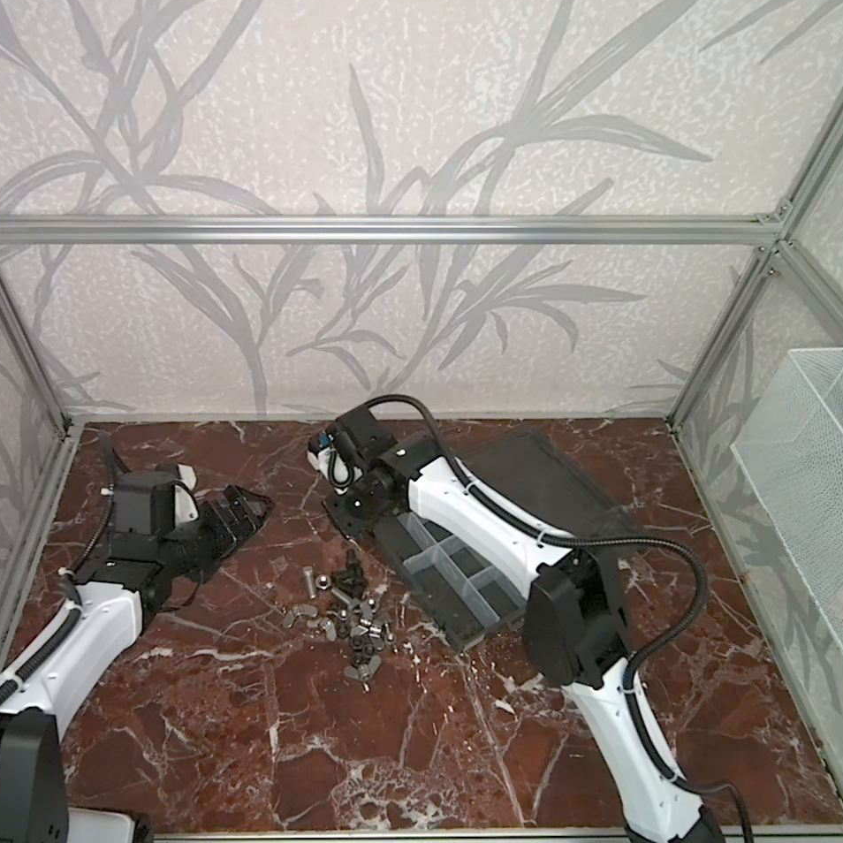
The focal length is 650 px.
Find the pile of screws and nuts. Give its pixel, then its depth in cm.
(343, 611), 96.9 cm
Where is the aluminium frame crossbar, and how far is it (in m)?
(23, 227), 0.962 m
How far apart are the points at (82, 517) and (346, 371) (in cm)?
52.9
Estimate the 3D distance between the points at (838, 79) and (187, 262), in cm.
91.7
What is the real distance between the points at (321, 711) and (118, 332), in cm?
72.1
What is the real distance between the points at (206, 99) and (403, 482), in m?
0.575
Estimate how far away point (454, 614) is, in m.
0.979
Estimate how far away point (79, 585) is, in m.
0.617
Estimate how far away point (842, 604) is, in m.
0.763
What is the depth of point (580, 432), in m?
1.227
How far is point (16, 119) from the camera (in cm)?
86.1
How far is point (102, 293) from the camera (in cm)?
107.2
